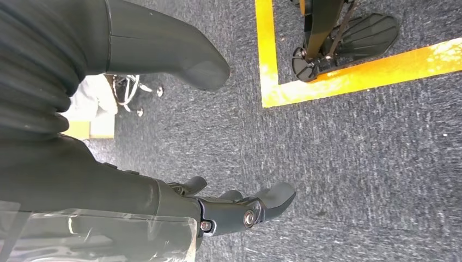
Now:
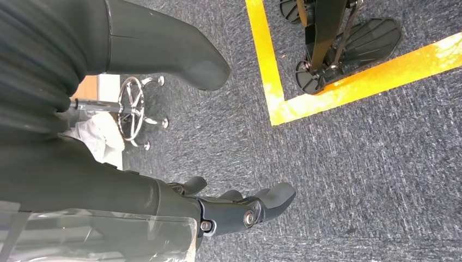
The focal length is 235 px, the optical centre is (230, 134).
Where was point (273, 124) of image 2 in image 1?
[264, 106]
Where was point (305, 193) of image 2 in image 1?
[285, 175]
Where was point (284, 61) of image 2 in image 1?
[282, 44]
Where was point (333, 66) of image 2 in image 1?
[327, 57]
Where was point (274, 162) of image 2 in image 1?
[260, 143]
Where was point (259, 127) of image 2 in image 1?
[250, 108]
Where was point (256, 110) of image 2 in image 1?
[250, 90]
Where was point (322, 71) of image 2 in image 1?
[317, 60]
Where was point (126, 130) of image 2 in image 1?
[120, 94]
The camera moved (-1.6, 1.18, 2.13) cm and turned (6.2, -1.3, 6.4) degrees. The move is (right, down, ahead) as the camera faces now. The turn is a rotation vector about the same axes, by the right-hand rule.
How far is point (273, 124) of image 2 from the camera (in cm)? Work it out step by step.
In image 1: (264, 106)
Lens distortion: small
Corrected for the turn = (264, 106) rotated by (-6.2, 1.3, -6.4) degrees = (267, 128)
Parallax in x = 267 - 273 = -6 px, too small to triangulate
Depth ≈ 78.8 cm
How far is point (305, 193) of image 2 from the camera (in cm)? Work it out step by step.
In image 1: (285, 175)
Lens distortion: small
Corrected for the turn = (285, 175) rotated by (-6.2, 1.3, -6.4) degrees = (298, 195)
Parallax in x = 298 - 305 = -7 px, too small to triangulate
Depth ≈ 70.2 cm
